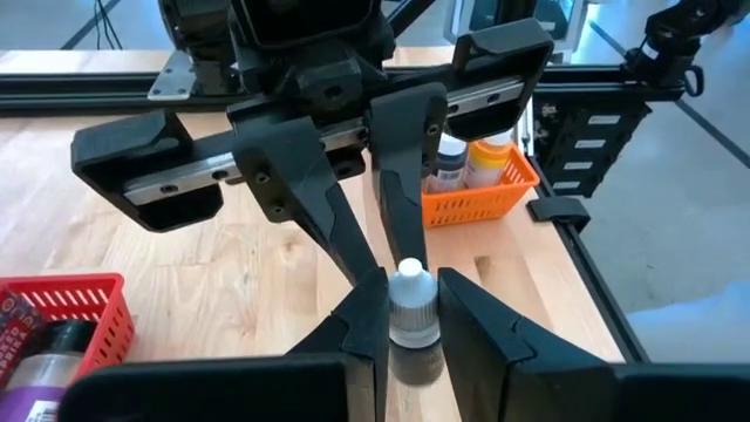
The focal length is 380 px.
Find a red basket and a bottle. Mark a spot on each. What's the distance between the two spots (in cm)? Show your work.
Red basket: pixel (68, 297), depth ≈ 25.7 cm
Bottle: pixel (413, 285), depth ≈ 9.9 cm
Difference across the image ≈ 22.5 cm
Depth difference = 25.7 - 9.9 = 15.8 cm
Straight-line distance = √(difference across the image² + depth difference²) = √(22.5² + 15.8²) = 27.5 cm
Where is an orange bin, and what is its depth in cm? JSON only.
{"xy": [466, 205], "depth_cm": 34.5}
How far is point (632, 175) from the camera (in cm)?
171.0
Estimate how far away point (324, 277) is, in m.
0.328
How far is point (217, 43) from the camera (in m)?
0.452
